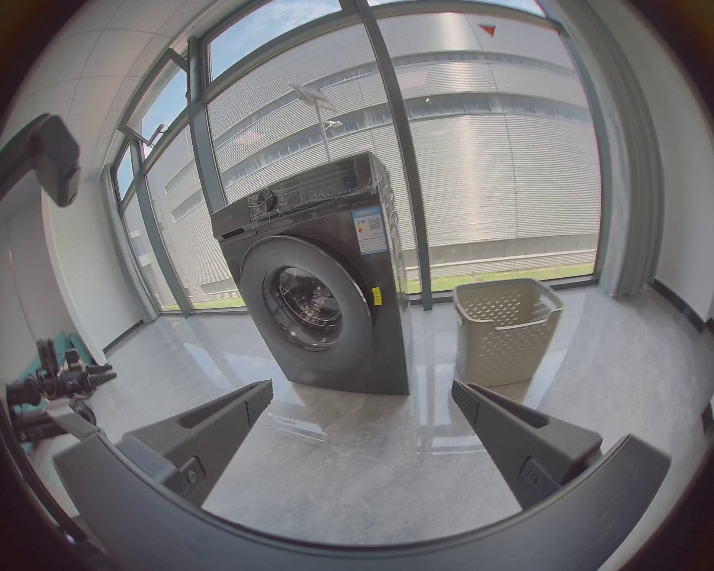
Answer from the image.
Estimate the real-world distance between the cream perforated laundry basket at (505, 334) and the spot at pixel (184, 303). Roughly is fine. Approximately 309 centimeters
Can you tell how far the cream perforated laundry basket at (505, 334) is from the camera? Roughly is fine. Approximately 51 centimeters
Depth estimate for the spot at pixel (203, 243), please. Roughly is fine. Approximately 158 centimeters
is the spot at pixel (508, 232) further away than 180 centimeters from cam No
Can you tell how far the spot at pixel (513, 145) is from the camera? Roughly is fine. Approximately 75 centimeters
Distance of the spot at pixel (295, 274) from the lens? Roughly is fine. Approximately 59 centimeters
